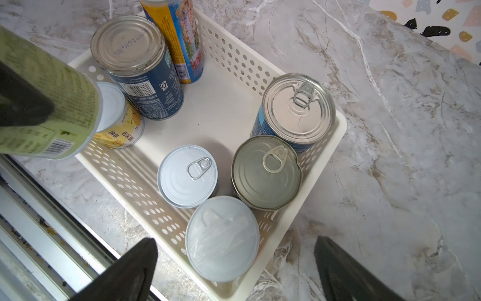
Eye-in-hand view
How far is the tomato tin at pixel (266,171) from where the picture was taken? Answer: 6.9 inches
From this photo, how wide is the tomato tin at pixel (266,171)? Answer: 2.9 inches
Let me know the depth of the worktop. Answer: 12.7 inches
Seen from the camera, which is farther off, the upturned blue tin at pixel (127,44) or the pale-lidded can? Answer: the upturned blue tin
